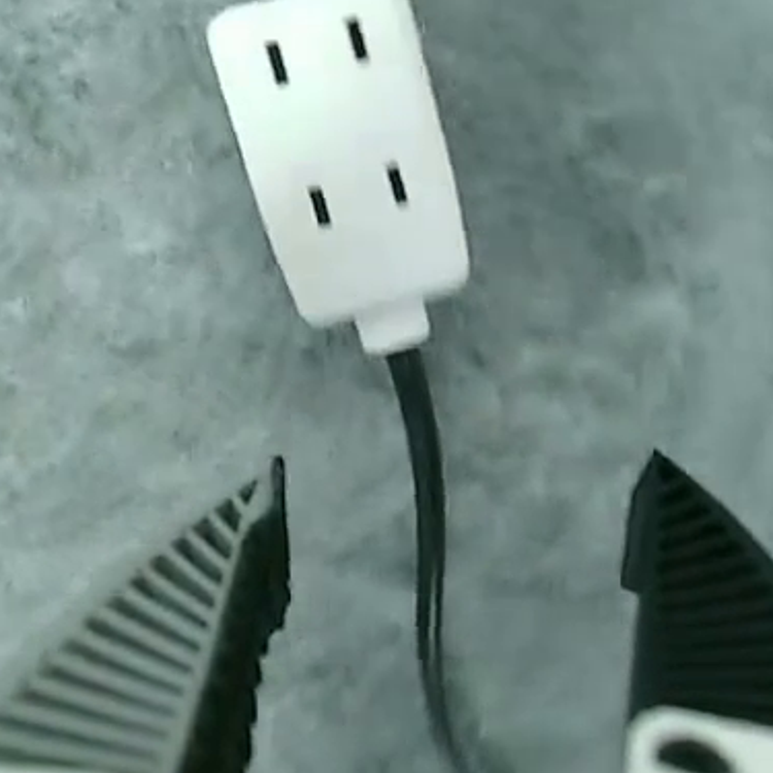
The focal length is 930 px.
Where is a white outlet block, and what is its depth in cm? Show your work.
Position in the image: (341, 145)
Edges: (253, 196), (443, 141)
Apparent size = √((443 − 253)² + (196 − 141)²) = 198 px
True size ≈ 2.7 cm
Distance = focal length × true size / apparent size = 930 × 2.7 / 198 = 12.7 cm
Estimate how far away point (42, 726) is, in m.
0.08
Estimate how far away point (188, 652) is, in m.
0.09
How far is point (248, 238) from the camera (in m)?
0.14
